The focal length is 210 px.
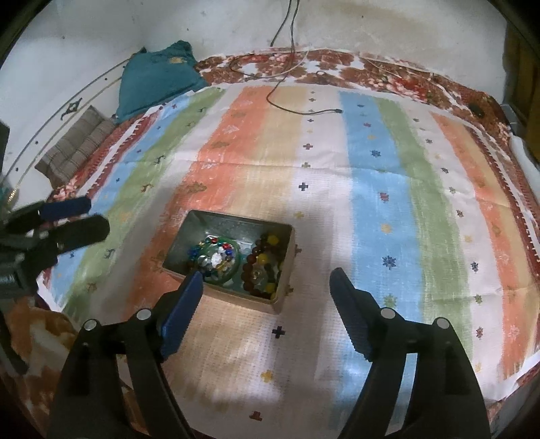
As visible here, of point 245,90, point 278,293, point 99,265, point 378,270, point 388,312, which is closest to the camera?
point 388,312

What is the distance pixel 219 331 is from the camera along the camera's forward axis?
22.9cm

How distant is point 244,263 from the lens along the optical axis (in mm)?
274

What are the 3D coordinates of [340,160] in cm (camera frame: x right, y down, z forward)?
(13.6, -11.6, 36.9)

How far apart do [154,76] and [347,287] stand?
40.65 inches

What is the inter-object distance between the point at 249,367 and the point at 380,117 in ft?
2.027

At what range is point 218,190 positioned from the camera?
0.359 metres

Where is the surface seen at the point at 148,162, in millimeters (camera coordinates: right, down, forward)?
(-302, -146, 440)

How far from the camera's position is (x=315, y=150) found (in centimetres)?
39.4

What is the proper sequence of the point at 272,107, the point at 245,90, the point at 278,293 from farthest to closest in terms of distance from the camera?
1. the point at 245,90
2. the point at 272,107
3. the point at 278,293

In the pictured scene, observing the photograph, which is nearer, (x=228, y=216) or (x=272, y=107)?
(x=228, y=216)

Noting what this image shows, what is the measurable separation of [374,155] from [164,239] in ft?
1.391

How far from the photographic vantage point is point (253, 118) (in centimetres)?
48.6

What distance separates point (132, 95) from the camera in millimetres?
635

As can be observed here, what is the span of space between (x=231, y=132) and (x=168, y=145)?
16.8 cm

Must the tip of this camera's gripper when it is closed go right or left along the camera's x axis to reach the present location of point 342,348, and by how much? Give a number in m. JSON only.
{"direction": "right", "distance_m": 0.084}

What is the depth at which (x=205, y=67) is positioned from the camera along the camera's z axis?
30.17 inches

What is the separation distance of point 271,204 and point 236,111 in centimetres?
34.6

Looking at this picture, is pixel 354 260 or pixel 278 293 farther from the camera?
pixel 354 260

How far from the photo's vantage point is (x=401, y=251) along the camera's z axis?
0.262 metres

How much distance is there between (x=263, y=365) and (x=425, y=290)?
240mm

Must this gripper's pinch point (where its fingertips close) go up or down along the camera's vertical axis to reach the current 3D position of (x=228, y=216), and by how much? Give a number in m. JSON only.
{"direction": "up", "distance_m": 0.042}

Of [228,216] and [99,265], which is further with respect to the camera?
[99,265]

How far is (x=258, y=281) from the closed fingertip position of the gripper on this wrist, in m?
0.132

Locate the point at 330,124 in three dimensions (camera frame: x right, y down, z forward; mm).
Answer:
(146, -231, 443)

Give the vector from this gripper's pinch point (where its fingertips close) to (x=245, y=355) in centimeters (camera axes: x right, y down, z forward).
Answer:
(-2.9, 12.2, 7.8)

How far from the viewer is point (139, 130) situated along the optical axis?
56.0 cm
